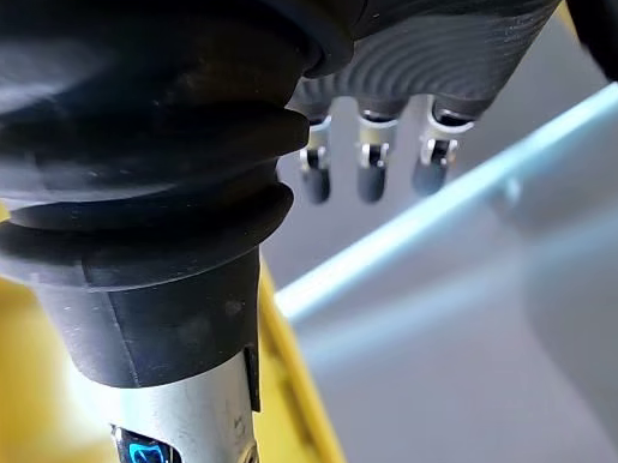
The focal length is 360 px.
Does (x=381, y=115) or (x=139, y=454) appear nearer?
(x=139, y=454)

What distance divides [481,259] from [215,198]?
532 mm

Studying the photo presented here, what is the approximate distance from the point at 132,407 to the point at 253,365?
27 millimetres

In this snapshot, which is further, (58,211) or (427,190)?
(427,190)

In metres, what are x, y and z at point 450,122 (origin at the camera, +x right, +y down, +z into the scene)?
(0.058, -0.044, 0.146)

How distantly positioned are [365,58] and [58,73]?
0.061m

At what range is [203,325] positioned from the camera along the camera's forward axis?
0.074 m

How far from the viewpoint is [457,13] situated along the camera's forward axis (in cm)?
7.2

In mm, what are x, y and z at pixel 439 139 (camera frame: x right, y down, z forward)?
(58, -40, 158)

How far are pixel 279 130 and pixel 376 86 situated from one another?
0.148ft

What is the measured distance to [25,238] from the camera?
0.060 m

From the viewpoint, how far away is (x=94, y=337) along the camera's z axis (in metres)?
0.069

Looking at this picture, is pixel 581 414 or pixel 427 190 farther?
pixel 581 414

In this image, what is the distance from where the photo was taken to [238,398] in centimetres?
8.8

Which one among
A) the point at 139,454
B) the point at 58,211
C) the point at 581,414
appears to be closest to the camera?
the point at 58,211

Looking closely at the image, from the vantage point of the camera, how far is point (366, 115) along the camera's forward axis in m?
0.159

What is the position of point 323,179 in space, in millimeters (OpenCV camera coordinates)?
(9, -29, 206)

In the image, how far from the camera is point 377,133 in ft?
0.557

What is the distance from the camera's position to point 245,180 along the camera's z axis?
6.6 cm

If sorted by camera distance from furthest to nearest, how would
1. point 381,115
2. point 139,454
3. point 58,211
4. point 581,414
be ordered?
point 581,414, point 381,115, point 139,454, point 58,211

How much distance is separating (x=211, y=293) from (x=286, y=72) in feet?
0.142

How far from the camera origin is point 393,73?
0.296 feet
